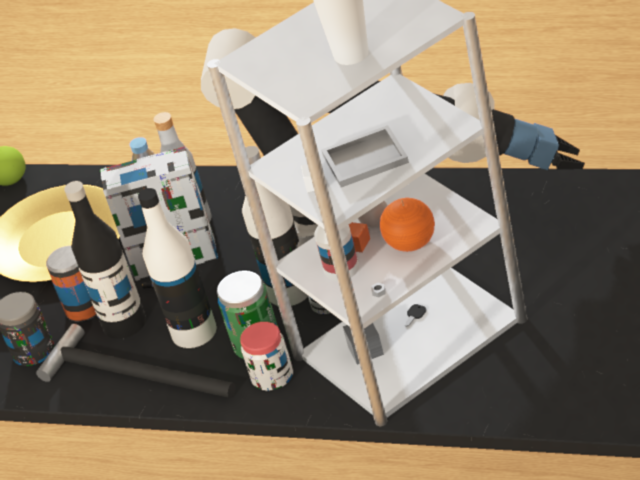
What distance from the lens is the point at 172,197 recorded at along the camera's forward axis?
3021 millimetres

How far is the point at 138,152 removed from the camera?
3.159m

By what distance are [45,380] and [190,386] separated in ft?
0.867

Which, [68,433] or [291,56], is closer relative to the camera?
[291,56]

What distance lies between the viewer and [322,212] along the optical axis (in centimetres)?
247.4

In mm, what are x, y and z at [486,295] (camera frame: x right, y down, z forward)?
(267, 89, 2906)

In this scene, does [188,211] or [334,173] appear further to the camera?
[188,211]

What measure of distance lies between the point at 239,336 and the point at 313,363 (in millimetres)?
125

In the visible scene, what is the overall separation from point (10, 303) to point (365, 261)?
628mm

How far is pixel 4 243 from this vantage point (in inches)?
128.08

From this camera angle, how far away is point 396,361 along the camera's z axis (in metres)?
2.835

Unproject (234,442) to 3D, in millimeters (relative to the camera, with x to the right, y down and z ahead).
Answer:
(-193, 456, 4078)

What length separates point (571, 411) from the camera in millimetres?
2698

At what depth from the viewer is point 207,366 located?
2.927 m

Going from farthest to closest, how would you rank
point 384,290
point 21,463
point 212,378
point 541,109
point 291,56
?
point 541,109, point 21,463, point 212,378, point 384,290, point 291,56

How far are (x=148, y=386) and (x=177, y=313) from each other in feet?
0.416

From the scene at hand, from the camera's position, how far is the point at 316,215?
99.77 inches

